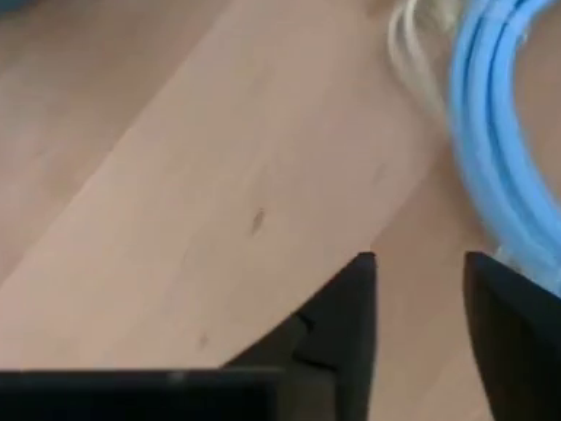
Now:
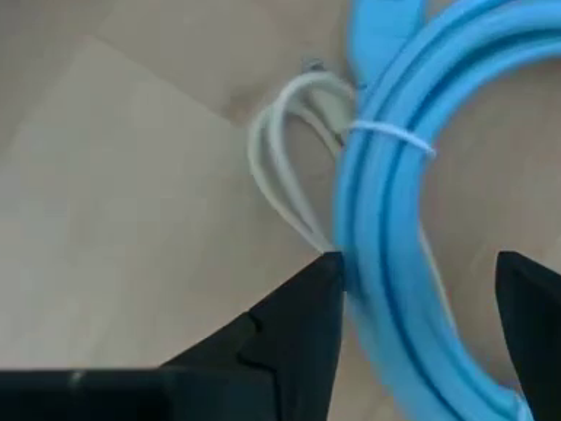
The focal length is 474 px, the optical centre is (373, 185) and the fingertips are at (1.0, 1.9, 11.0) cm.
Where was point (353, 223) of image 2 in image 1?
[466, 83]
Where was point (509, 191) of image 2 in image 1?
out of view
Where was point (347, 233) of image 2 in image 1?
[461, 91]
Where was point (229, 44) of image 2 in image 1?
out of view
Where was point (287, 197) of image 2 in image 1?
[415, 68]
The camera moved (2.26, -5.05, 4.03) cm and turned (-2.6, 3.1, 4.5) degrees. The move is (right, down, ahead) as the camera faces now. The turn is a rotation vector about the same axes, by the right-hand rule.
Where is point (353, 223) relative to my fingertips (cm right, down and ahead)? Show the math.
In image 1: (466, 83)
Lens distortion: small
Without the rotation = (466, 83) rotated by (2.6, -3.1, -4.5) degrees = (431, 55)
Disparity in y = 55 - 223 = -168 px
Pixels from centre = 55 - 185 = -130 px
Depth = (focal length · move down - pixels from centre · move ahead) / disparity = (474 · (-5.05) - (-130) · 4.03) / (-168) = (-2393.7 - (-523.9)) / (-168) = -1869.8 / (-168) = 11.1 cm
Right of the camera = (x - centre x) · depth / focal length = (353 - 373) · 11.1 / 474 = -0.5 cm
Down from the camera = (y - centre y) · depth / focal length = (223 - 185) · 11.1 / 474 = 0.9 cm
From the fingertips = (right, down, depth) - fingertips = (-0.5, 0.9, 11.1) - (1.0, 1.9, 11.0) = (-1.5, -1.0, 0.1) cm
Between the fingers? yes
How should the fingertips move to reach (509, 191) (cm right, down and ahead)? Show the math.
In image 1: out of view, so can't triangulate
Depth by eye ≈ 13.9 cm
Right of the camera = (x - centre x) · depth / focal length = (509 - 373) · 13.9 / 474 = 4.0 cm
Down from the camera = (y - centre y) · depth / focal length = (191 - 185) · 13.9 / 474 = 0.2 cm
From the fingertips = (right, down, depth) - fingertips = (4.0, 0.2, 13.9) - (1.0, 1.9, 11.0) = (3.0, -1.7, 2.9) cm
Between the fingers? no
